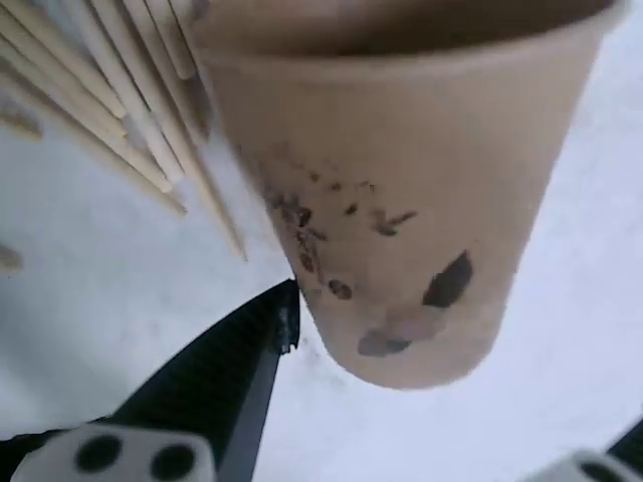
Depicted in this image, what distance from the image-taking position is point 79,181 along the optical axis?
6.03 inches

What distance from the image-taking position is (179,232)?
0.161m

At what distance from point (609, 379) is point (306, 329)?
12.1 cm

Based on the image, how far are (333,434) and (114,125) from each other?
16.4 centimetres

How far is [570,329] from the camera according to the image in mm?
169

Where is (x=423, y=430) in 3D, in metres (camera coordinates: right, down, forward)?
(0.049, 0.089, 0.208)

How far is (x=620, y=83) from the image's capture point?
0.400 ft

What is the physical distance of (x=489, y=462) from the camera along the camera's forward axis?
216 millimetres

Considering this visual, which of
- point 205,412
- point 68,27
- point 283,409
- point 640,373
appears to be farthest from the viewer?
point 283,409

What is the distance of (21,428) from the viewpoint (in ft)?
0.776

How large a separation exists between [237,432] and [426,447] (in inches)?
6.20

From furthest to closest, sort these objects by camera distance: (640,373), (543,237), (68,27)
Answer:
(640,373) → (543,237) → (68,27)

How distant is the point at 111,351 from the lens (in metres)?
0.198

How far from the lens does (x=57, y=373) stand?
8.24 inches

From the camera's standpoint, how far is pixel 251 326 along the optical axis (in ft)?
0.375

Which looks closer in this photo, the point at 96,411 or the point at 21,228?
the point at 21,228

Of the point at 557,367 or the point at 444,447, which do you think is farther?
the point at 444,447

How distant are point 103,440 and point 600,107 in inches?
5.57

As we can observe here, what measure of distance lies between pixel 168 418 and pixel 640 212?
14.5 centimetres

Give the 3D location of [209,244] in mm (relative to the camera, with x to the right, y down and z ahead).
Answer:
(-38, 4, 163)

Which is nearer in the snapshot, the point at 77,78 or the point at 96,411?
the point at 77,78

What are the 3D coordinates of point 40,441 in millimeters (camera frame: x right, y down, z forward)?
(-140, 105, 232)

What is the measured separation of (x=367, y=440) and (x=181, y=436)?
0.159 meters
